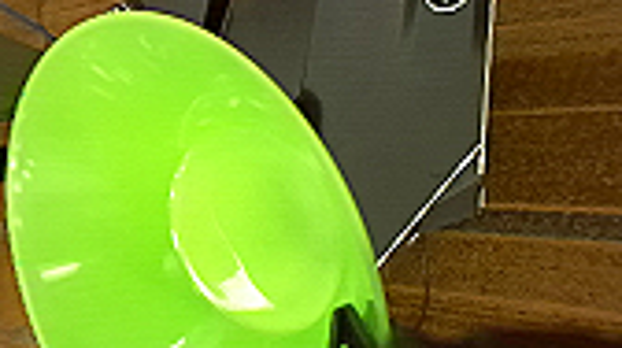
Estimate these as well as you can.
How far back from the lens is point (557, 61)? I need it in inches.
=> 24.4
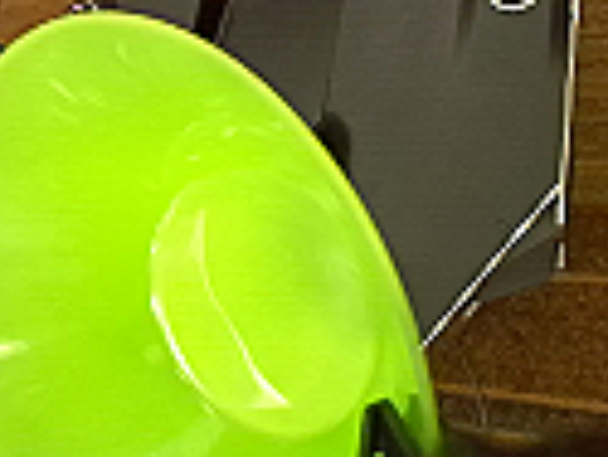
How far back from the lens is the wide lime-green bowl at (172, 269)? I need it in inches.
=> 7.1
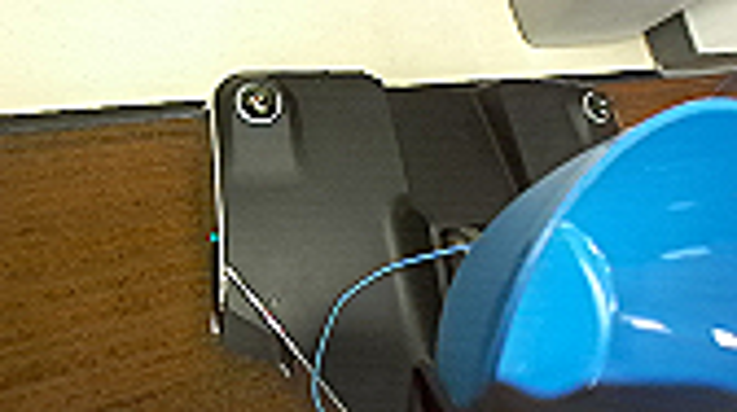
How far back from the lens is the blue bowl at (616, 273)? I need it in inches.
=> 7.2
